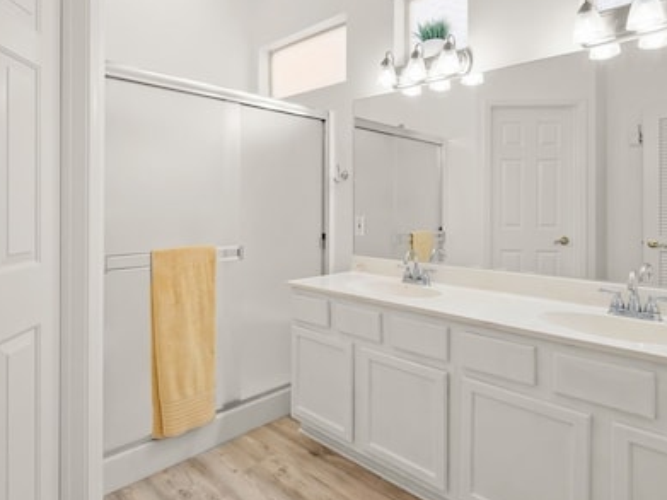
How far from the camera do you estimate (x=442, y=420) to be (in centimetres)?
187

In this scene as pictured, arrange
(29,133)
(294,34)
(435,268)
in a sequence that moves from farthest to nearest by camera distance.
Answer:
(294,34), (435,268), (29,133)

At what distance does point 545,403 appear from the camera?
5.26 feet

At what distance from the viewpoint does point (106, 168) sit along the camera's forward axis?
1918 millimetres

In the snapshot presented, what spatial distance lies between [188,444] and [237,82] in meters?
2.50

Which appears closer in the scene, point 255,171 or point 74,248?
point 74,248

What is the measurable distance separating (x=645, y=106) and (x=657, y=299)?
76cm

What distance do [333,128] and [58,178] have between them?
189 centimetres

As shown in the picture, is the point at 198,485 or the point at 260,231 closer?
the point at 198,485

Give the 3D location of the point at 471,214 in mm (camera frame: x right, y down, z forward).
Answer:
(687, -190, 2355)

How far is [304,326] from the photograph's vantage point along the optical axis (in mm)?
2440

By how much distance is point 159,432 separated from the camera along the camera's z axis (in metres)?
2.19

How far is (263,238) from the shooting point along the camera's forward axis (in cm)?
268

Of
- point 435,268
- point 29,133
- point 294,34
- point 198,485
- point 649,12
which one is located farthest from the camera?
point 294,34

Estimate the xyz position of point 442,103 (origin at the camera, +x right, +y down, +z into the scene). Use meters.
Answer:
(0.58, -0.79, 2.44)

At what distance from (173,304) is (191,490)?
82 centimetres

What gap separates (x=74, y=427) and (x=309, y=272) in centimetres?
166

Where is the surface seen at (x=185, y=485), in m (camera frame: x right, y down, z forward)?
(-0.68, 1.06, 2.11)

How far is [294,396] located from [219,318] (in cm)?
58

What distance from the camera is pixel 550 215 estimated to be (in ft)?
6.96

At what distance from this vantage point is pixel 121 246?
2016 mm

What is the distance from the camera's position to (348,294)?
221cm

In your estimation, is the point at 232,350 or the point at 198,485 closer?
the point at 198,485
